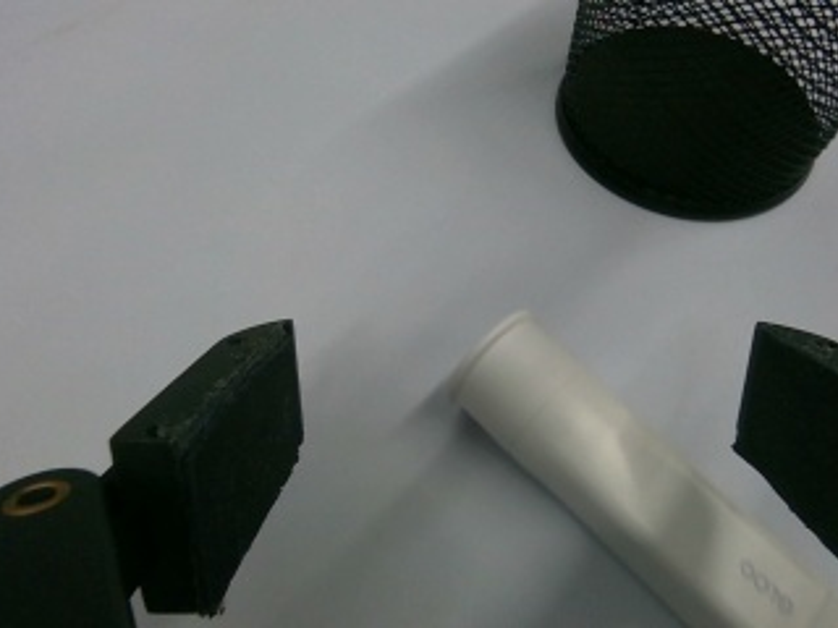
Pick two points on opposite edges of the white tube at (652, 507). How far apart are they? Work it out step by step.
True size ≈ 2.4 cm
Edge pixels: (612, 553), (691, 466)
Size in the image = √((691 − 612)² + (553 − 466)²) = 118 px
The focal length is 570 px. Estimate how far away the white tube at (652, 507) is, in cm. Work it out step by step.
Depth = focal length × true size ÷ size in the image = 570 × 2.4 ÷ 118 = 11.6 cm
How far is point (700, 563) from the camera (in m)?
0.103
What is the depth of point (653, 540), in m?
0.106
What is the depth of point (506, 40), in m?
0.207
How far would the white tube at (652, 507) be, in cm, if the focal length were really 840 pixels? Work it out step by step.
Depth = focal length × true size ÷ size in the image = 840 × 2.4 ÷ 118 = 17.1 cm
